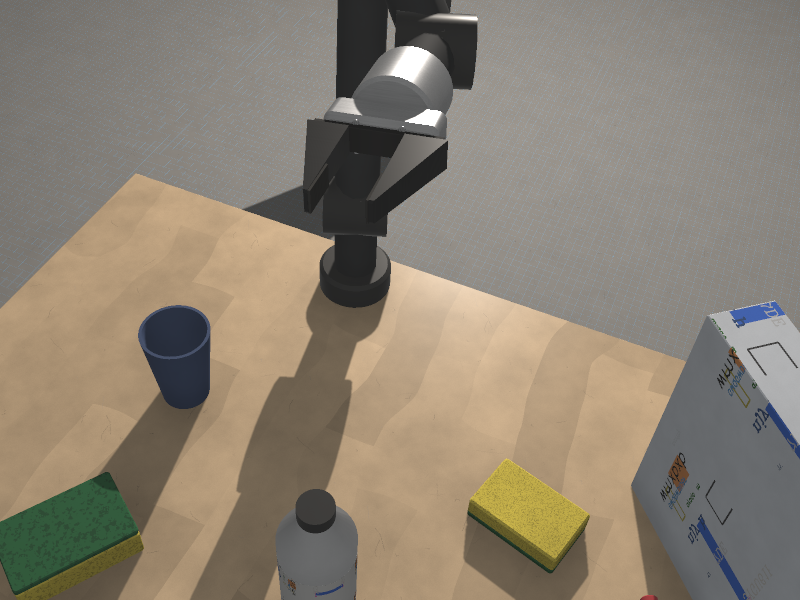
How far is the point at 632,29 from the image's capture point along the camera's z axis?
287.4 cm

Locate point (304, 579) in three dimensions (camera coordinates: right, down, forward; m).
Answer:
(-0.073, 0.213, 0.700)

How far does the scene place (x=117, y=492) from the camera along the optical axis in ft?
2.683

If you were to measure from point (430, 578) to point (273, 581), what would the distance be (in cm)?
13.9

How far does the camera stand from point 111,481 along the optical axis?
2.707ft

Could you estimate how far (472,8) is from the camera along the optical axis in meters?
2.911

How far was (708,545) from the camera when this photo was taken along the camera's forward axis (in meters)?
0.770

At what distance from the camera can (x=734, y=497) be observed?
71.8 cm

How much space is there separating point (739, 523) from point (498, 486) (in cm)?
22.1

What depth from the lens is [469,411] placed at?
942 millimetres

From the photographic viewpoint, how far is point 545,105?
2.578 meters

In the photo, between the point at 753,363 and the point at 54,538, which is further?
the point at 54,538

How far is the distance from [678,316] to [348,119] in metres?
1.567

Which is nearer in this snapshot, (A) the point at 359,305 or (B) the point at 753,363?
(B) the point at 753,363

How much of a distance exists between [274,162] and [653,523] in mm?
1689

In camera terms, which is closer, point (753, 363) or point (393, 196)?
point (393, 196)

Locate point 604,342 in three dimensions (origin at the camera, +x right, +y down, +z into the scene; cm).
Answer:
(22.6, 4.7, 101.4)

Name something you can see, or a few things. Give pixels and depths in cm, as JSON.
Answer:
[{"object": "bottle", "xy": [317, 550], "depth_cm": 68.8}, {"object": "cup", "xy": [178, 339], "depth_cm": 92.1}]
